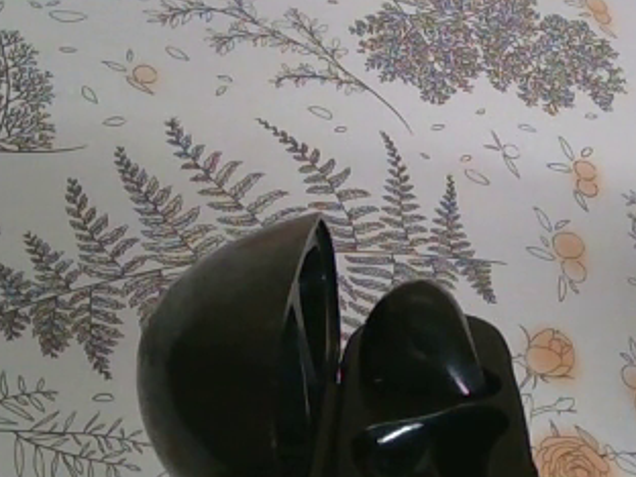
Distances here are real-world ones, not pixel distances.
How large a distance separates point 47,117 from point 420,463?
0.208 meters

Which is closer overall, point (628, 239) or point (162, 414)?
point (162, 414)

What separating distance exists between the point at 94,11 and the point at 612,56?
0.211 meters

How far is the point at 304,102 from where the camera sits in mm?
280

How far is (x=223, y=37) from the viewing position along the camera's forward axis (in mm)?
285

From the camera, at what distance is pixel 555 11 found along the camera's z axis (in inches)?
13.34

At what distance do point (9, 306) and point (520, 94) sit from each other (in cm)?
19.9

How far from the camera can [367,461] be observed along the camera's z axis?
2.96 inches

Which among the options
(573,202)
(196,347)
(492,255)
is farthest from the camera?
(573,202)

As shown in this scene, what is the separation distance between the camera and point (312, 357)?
84mm

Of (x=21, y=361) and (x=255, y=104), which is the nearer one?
(x=21, y=361)

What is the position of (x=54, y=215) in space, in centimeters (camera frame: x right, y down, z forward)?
(-7.5, -0.7, 23.8)

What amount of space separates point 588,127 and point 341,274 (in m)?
0.130

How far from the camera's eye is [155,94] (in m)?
0.267

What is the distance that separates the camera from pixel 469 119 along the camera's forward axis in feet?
0.971

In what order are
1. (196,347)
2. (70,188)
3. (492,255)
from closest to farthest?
1. (196,347)
2. (70,188)
3. (492,255)

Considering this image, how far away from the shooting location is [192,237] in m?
0.245

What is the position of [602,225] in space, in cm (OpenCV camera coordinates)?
(10.7, -0.5, 28.8)

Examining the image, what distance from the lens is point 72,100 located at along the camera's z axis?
0.846 ft

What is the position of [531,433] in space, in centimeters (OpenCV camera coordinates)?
(6.6, 6.1, 24.1)

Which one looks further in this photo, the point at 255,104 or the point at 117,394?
the point at 255,104

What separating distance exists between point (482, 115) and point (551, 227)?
0.168 ft

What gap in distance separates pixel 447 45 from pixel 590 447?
16.2 cm
